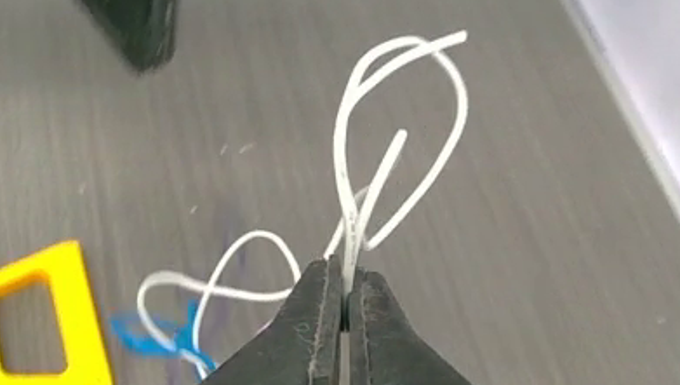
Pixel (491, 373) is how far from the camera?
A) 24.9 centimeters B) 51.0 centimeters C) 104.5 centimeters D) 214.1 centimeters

B) 51.0 centimeters

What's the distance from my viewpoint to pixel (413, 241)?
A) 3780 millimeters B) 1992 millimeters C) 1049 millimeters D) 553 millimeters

D) 553 millimeters

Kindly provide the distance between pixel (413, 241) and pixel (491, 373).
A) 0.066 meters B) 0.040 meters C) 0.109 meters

C) 0.109 meters

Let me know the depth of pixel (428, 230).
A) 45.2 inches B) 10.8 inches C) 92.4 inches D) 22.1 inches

D) 22.1 inches

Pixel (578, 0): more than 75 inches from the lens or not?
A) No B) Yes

A) No

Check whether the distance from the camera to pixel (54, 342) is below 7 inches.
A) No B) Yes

A) No

